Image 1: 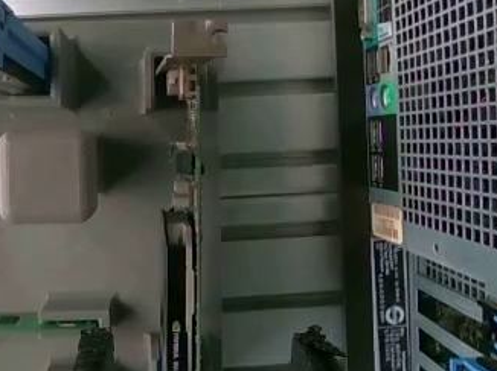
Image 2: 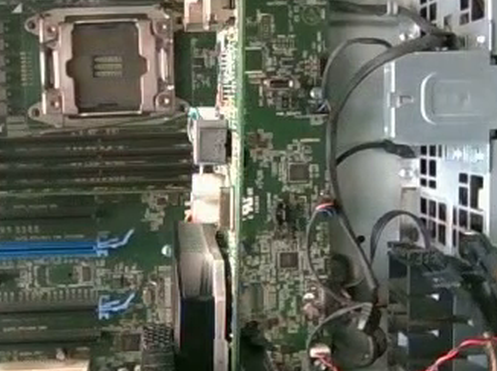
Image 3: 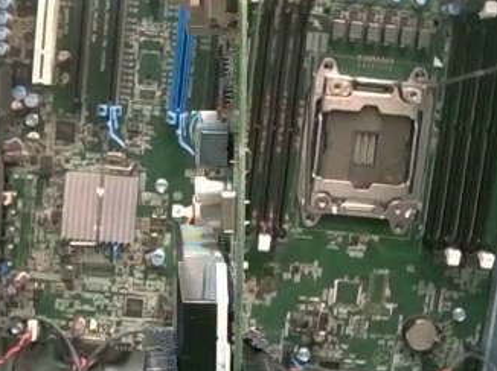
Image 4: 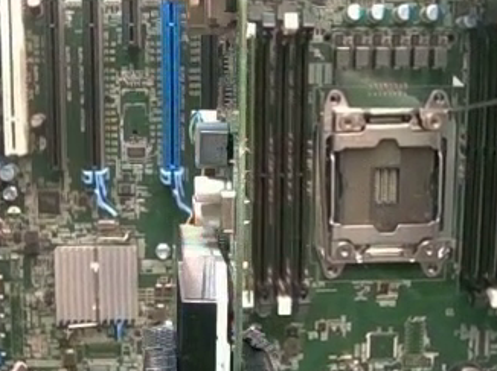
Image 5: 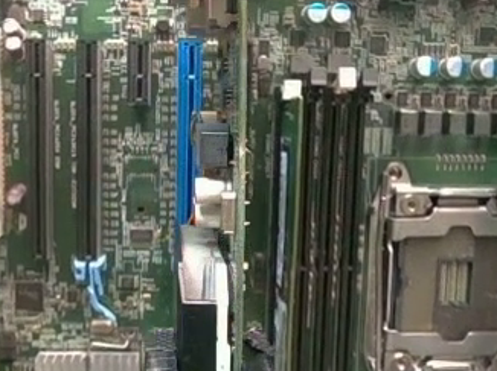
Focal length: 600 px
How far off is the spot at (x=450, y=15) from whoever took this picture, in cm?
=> 25.6 cm
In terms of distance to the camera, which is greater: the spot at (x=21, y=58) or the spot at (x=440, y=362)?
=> the spot at (x=440, y=362)
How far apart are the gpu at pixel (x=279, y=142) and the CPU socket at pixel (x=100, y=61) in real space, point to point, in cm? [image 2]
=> 12.7 cm
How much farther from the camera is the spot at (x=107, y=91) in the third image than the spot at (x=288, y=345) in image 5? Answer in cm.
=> 11.4 cm
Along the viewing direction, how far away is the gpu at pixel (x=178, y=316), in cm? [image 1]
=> 25.2 cm
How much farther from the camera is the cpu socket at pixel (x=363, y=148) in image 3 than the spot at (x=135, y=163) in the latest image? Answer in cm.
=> 12.7 cm
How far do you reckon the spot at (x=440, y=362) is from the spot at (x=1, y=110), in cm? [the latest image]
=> 21.5 cm
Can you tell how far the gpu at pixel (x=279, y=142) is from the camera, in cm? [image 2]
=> 39.6 cm
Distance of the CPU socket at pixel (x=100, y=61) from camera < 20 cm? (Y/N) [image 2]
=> N
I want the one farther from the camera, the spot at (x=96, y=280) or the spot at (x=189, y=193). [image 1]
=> the spot at (x=96, y=280)
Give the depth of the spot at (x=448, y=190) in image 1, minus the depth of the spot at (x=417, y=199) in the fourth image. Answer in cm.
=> -9.5 cm
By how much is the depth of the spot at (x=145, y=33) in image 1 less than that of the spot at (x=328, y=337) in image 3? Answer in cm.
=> 7.3 cm
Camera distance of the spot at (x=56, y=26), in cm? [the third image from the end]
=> 34.2 cm
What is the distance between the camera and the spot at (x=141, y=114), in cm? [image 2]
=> 37.7 cm
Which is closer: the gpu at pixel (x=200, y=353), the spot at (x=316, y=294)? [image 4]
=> the gpu at pixel (x=200, y=353)
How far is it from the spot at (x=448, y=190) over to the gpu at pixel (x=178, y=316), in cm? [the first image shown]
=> 11.9 cm
